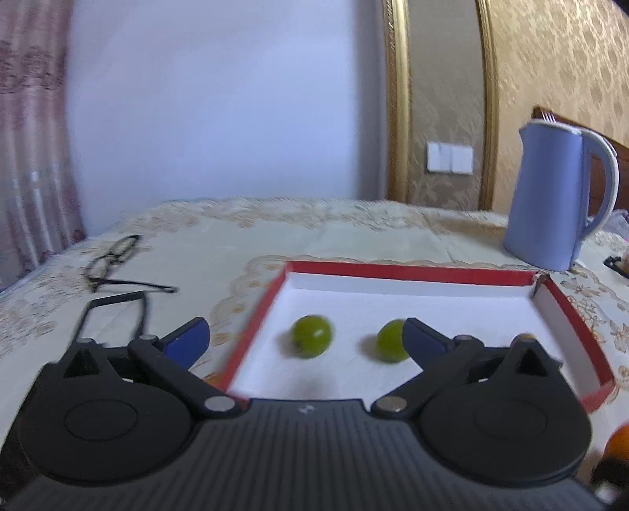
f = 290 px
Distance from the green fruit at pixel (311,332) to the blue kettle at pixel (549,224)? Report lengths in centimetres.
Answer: 39.7 centimetres
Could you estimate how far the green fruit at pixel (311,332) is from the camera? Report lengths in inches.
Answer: 8.8 inches
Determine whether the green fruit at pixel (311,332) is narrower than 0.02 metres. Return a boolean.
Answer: false
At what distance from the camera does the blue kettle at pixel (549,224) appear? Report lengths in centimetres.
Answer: 33.2 centimetres
